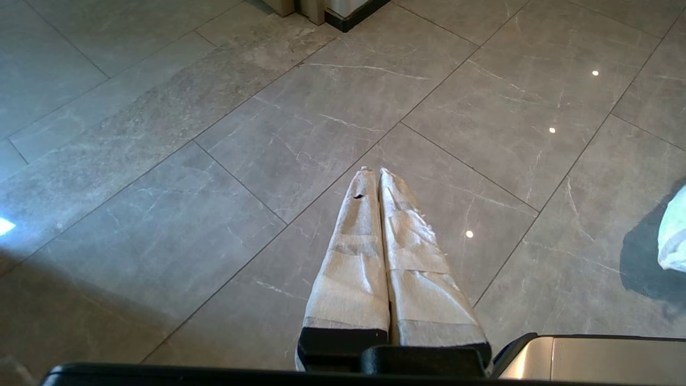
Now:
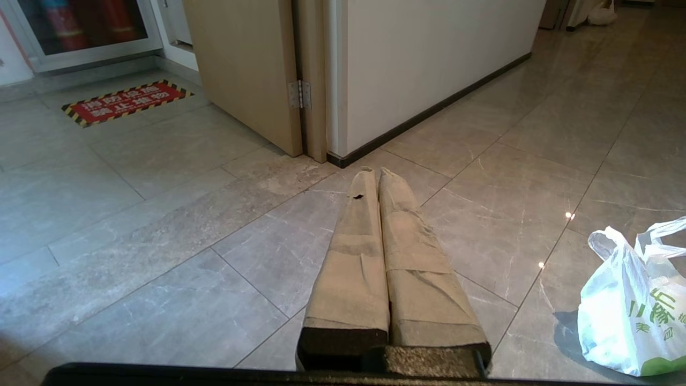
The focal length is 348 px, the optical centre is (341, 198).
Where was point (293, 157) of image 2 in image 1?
[284, 17]
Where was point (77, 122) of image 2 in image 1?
out of view
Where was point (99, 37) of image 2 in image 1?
out of view
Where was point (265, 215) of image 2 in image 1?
[253, 97]
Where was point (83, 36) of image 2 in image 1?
out of view
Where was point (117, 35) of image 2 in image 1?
out of view
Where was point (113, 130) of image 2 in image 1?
out of view
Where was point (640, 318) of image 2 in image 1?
out of view
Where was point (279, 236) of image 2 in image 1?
[271, 125]
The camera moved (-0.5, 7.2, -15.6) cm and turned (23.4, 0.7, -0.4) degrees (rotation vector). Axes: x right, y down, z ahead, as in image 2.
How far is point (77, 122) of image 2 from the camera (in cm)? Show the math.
Same point in image 1: out of view, so can't triangulate
Depth ~ 180.7 cm
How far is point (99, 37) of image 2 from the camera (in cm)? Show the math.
Same point in image 1: out of view, so can't triangulate
Depth ~ 215.0 cm
